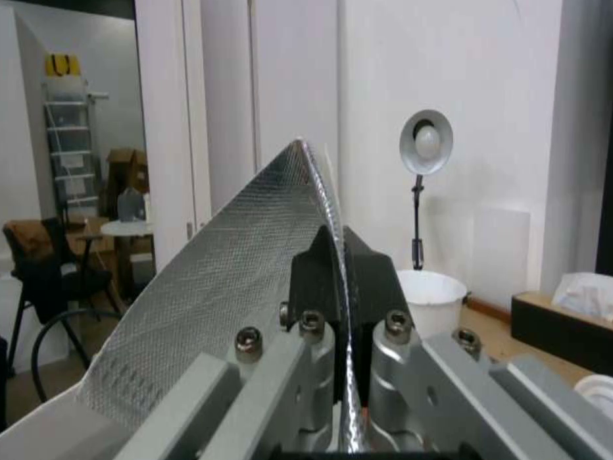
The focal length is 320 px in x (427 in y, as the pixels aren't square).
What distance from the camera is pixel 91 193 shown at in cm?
323.6

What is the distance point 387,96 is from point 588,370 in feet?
2.957

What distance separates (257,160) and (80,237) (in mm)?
1963

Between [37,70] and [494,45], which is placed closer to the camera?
[494,45]

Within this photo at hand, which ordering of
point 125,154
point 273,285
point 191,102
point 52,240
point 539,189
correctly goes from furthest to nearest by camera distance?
point 125,154, point 52,240, point 191,102, point 539,189, point 273,285

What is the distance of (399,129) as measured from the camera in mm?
1220

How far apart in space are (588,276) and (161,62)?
1.333 meters

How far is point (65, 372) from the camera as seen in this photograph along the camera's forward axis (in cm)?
209.6

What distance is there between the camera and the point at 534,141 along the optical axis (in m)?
0.809

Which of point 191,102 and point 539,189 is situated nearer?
point 539,189

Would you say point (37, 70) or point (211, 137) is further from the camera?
point (37, 70)

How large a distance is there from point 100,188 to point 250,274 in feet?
13.040

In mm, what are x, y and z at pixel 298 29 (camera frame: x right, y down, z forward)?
(-29, -633, 1356)

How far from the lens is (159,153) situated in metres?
1.190

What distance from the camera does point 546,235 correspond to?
80.2 centimetres

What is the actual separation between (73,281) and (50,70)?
1787 millimetres

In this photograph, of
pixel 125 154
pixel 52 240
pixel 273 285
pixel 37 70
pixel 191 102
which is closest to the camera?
pixel 273 285

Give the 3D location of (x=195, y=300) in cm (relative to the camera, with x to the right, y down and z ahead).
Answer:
(-6.0, 2.9, 17.5)

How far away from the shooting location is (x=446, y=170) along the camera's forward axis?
1052 mm

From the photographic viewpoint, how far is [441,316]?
28.25 inches

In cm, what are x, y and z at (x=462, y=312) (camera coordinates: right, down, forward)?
(45.1, 18.0, 90.9)

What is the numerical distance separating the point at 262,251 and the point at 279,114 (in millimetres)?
1206

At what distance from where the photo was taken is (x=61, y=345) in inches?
87.82
